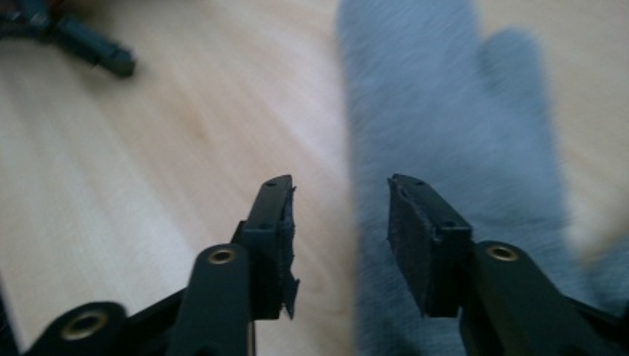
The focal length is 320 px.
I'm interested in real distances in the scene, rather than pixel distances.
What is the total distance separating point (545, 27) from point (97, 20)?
30.5cm

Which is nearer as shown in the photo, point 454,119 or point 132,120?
point 454,119

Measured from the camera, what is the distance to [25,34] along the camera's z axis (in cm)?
17.3

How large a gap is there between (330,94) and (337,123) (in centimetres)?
2.1

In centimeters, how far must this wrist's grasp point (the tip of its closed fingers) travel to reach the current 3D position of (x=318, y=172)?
5.4

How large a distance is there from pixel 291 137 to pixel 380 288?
0.09 m

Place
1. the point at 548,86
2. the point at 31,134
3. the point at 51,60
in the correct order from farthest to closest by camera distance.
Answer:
the point at 51,60 → the point at 31,134 → the point at 548,86

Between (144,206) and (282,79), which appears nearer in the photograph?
(144,206)

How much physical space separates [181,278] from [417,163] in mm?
125

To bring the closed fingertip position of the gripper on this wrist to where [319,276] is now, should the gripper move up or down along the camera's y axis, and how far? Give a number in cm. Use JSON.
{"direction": "down", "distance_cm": 3.5}

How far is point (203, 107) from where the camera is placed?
0.19m

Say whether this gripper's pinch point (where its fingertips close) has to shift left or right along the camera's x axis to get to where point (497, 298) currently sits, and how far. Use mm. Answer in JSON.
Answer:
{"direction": "right", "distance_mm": 24}

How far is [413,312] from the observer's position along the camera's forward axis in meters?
0.11

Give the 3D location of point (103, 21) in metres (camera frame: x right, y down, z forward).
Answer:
(-0.156, -0.117, 0.236)

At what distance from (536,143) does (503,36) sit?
0.07 m

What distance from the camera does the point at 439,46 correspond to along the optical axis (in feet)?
0.62

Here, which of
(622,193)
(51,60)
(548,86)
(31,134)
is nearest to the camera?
(622,193)

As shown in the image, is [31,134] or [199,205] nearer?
[199,205]

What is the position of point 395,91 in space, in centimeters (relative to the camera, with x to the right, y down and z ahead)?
(4.5, -4.8, 17.7)

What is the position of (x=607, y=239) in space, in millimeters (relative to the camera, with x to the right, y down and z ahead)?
(126, 26, 137)

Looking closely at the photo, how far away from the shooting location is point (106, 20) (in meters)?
0.24

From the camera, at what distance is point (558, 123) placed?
0.536 ft

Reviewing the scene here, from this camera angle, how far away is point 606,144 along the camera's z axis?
15.6 centimetres

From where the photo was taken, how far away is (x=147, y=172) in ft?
0.58

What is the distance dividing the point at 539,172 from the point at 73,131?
0.26 metres

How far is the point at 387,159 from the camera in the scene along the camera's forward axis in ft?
0.53

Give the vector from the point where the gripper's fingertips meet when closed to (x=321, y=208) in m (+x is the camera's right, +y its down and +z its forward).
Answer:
(-0.005, 0.006, 0.044)
